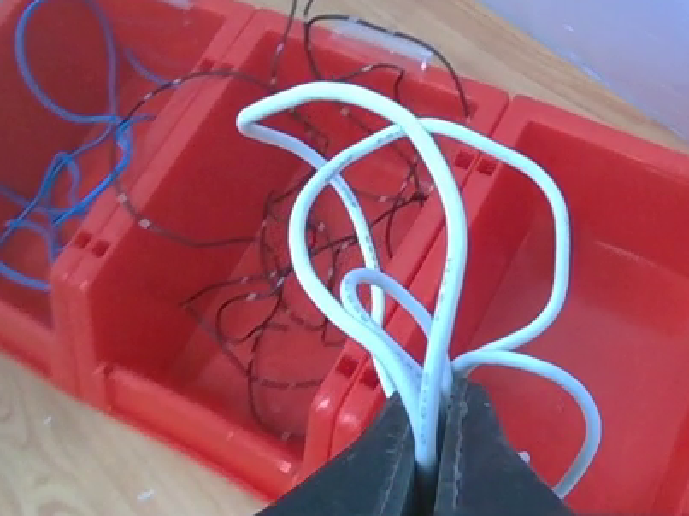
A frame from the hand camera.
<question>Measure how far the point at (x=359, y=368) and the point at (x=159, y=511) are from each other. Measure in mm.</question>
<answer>141 millimeters</answer>
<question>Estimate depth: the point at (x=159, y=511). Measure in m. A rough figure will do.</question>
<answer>0.33 meters</answer>
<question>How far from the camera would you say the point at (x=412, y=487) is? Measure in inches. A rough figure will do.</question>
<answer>4 inches</answer>
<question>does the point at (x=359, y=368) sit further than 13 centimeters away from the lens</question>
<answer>Yes</answer>
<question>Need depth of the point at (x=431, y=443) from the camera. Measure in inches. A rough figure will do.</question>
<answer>4 inches</answer>
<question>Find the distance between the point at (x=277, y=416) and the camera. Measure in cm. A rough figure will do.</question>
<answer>33 centimeters</answer>
